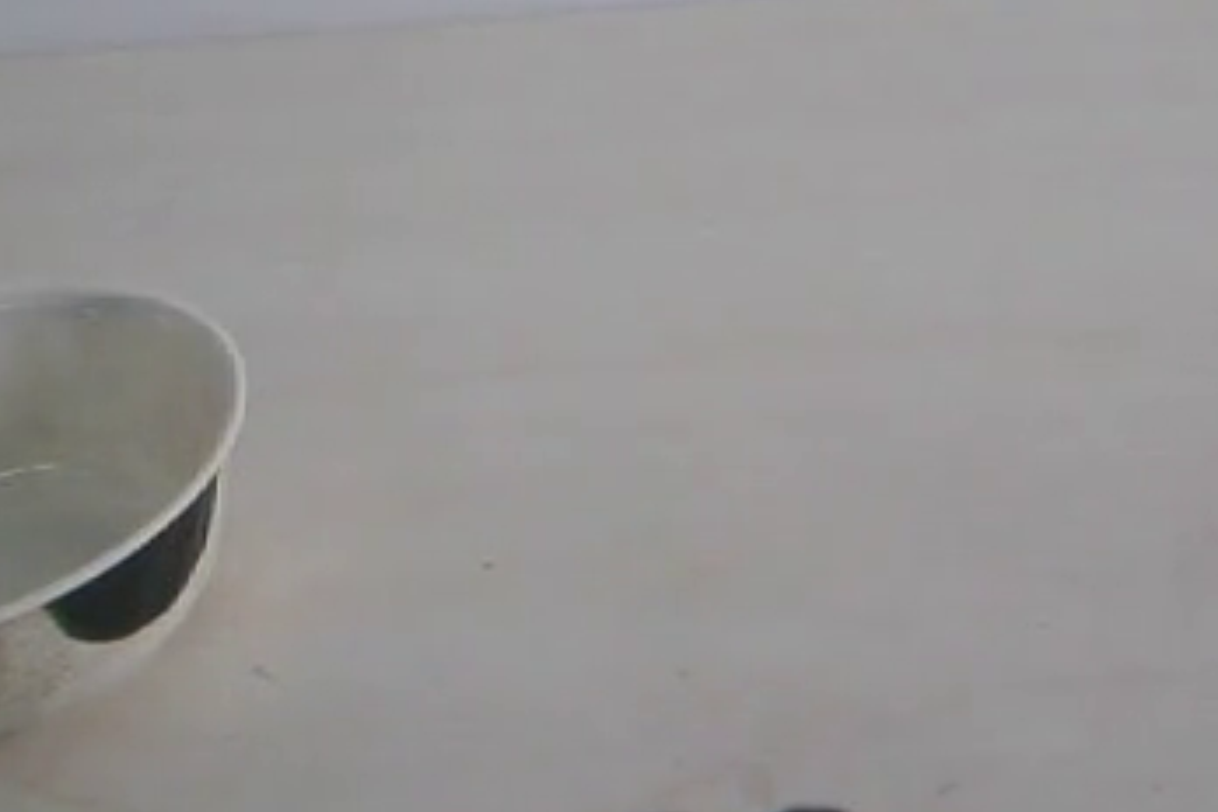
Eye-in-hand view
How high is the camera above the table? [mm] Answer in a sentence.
The camera is 261 mm above the table.
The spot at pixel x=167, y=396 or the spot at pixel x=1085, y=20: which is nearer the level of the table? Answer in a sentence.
Of the spot at pixel x=167, y=396 and the spot at pixel x=1085, y=20, the spot at pixel x=1085, y=20 is lower.
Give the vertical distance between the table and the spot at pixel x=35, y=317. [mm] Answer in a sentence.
The spot at pixel x=35, y=317 is 52 mm above the table.
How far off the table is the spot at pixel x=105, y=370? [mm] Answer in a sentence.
Relative to the table, the height of the spot at pixel x=105, y=370 is 41 mm.
